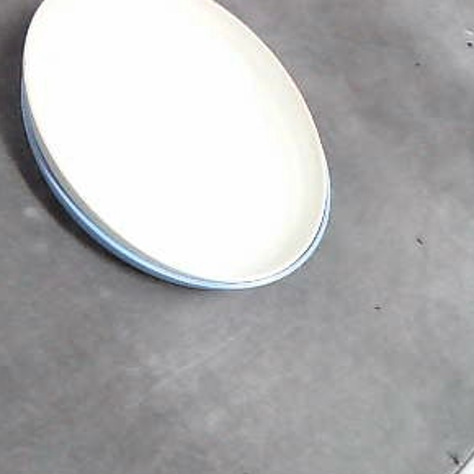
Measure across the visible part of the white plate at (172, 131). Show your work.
True size ≈ 20.8 cm
Opposite edges: (42, 4), (301, 262)
Apparent size = √((301 - 42)² + (262 - 4)²) = 366 px
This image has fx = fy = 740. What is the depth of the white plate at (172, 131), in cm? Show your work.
Distance = focal length · true size / apparent size = 740 · 20.8 / 366 = 42.1 cm
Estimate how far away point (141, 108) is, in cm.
45.9
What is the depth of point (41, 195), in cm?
40.3
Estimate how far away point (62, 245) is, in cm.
39.6
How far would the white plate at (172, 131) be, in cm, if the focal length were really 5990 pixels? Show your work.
Distance = focal length · true size / apparent size = 5990 · 20.8 / 366 = 340.4 cm
